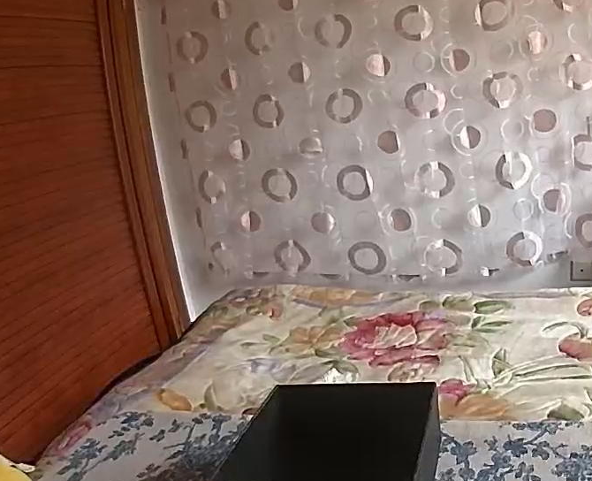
In this image, the depth of the surface at (443, 174) is roughly 213 cm.
In this image, the depth of the surface at (335, 68) is roughly 217 cm.
In this image, the depth of the surface at (549, 373) is roughly 98 cm.
In this image, the depth of the surface at (180, 82) is roughly 239 cm.
